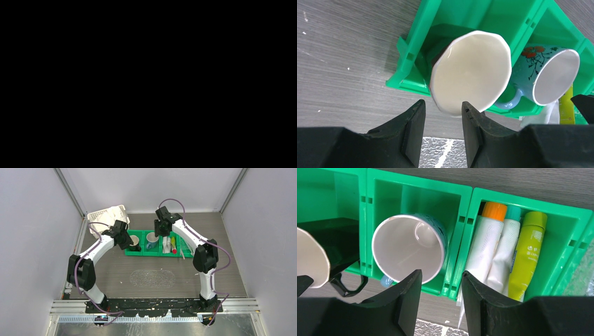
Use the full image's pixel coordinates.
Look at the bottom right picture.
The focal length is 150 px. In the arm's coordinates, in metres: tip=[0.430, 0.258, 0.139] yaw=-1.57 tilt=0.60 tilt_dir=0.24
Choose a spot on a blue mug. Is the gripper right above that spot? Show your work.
Blue mug: pixel (407, 250)
Going straight down, the gripper lands at: (442, 267)
Error right in the image ~ -0.060 m
Error up in the image ~ 0.002 m
Image right, in the arm's axes = (cos(yaw), sin(yaw)) = (cos(-1.57), sin(-1.57)) = (0.001, -1.000)
Image up, in the arm's axes = (-sin(yaw), cos(yaw)) = (1.000, 0.001)
Move = error right * image right + error up * image up = -0.060 * (0.001, -1.000) + 0.002 * (1.000, 0.001) = (0.002, 0.060) m
Goal = tip + move = (0.430, 0.258) + (0.002, 0.060) = (0.432, 0.318) m
Distance to move = sqrt(0.002**2 + 0.060**2) = 0.060 m
Lined up (within 0.02 m)? 0.060 >= 0.02, so no
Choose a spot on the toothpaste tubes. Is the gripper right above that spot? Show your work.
Toothpaste tubes: pixel (504, 256)
Going straight down, the gripper lands at: (442, 267)
Error right in the image ~ 0.074 m
Error up in the image ~ -0.002 m
Image right, in the arm's axes = (cos(yaw), sin(yaw)) = (cos(-1.57), sin(-1.57)) = (0.001, -1.000)
Image up, in the arm's axes = (-sin(yaw), cos(yaw)) = (1.000, 0.001)
Move = error right * image right + error up * image up = 0.074 * (0.001, -1.000) + (-0.002) * (1.000, 0.001) = (-0.002, -0.074) m
Goal = tip + move = (0.430, 0.258) + (-0.002, -0.074) = (0.428, 0.184) m
Distance to move = sqrt((-0.002)**2 + (-0.074)**2) = 0.074 m
Lined up (within 0.02 m)? 0.074 >= 0.02, so no
